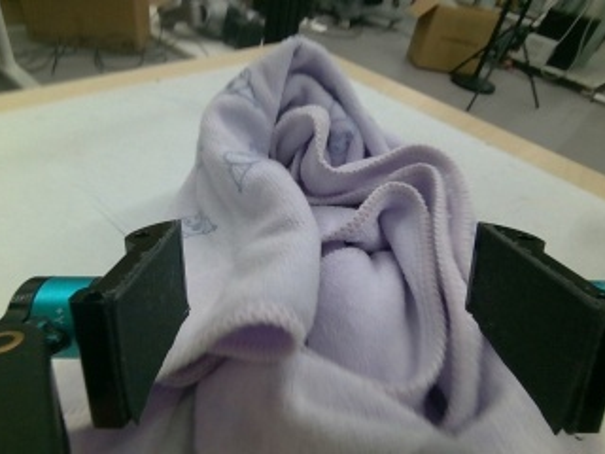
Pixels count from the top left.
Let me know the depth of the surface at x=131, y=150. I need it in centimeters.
around 28.7 cm

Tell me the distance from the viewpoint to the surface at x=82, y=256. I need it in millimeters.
around 207 mm

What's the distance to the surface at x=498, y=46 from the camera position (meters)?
around 2.551 m

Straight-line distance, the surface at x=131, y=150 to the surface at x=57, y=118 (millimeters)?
around 71 mm

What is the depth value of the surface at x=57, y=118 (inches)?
around 11.9 in

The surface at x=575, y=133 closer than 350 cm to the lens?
yes

